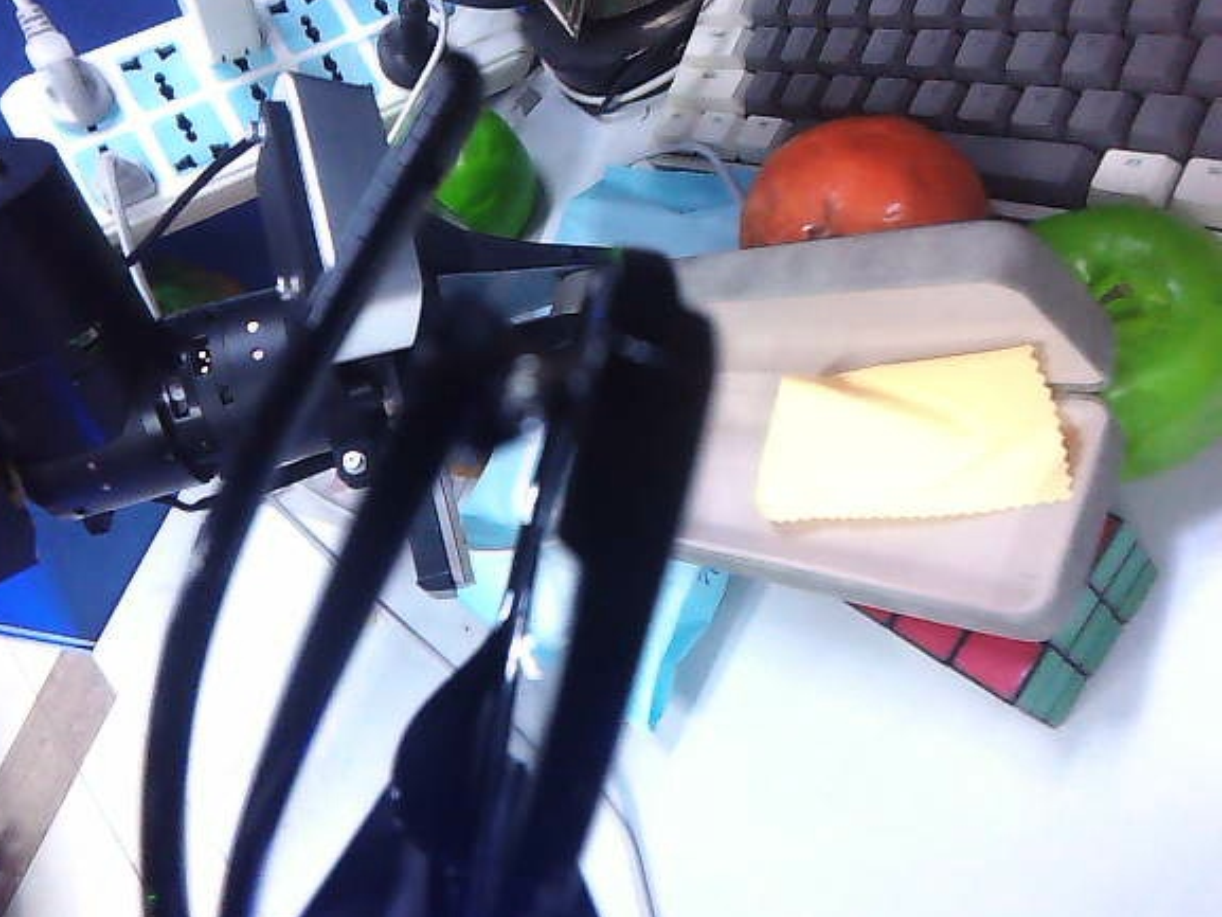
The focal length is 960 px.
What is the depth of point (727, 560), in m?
0.297
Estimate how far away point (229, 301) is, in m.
0.309
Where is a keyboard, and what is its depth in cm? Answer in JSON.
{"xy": [1055, 39], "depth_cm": 32.3}
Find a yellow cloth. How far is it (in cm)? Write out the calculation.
Location: (956, 435)
Opposite edges: (762, 461), (1058, 422)
Size in the image = √((1058 − 762)² + (461 − 422)²) = 299 px
Real size ≈ 8.1 cm
Distance = focal length × real size ÷ size in the image = 960 × 8.1 ÷ 299 = 26.0 cm
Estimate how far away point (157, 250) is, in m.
0.536
